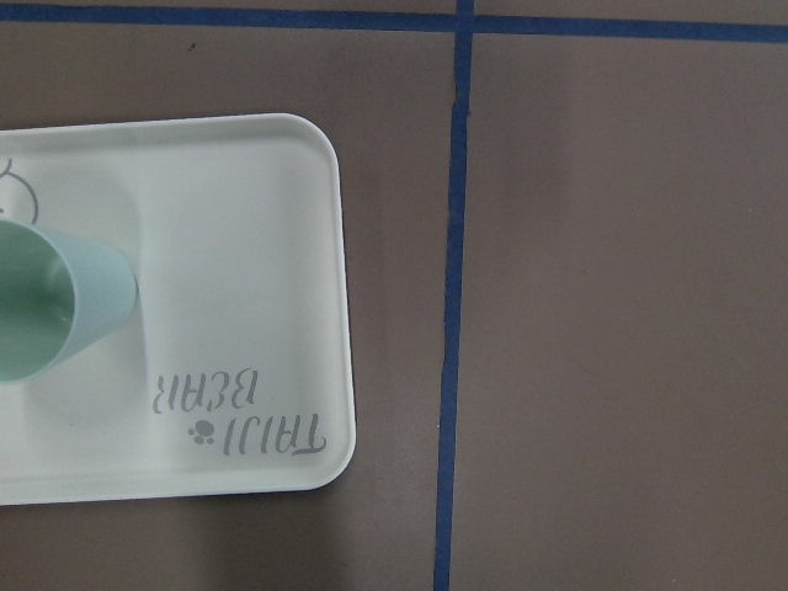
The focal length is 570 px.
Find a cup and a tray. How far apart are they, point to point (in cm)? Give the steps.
Cup: at (49, 315), depth ≈ 33.7 cm
Tray: at (235, 246), depth ≈ 34.0 cm
Offset across the image ≈ 11.7 cm
Depth offset = 34.0 - 33.7 = 0.3 cm
Total distance = √(offset across the image² + depth offset²) = √(11.7² + 0.3²) = 11.7 cm
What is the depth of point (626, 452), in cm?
35.3
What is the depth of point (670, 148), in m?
0.338
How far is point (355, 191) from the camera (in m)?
0.339
